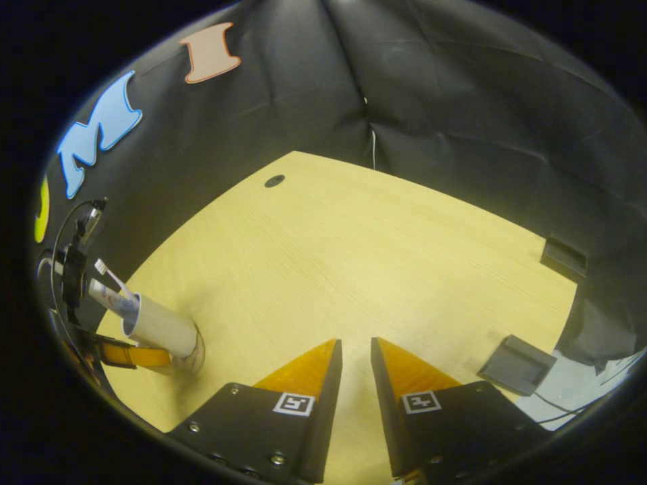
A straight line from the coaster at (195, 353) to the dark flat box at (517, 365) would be 404mm long.
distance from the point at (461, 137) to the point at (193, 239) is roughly 757mm
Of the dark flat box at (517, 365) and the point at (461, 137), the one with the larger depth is the point at (461, 137).
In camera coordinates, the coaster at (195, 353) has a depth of 250mm.
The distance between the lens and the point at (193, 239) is 497mm.
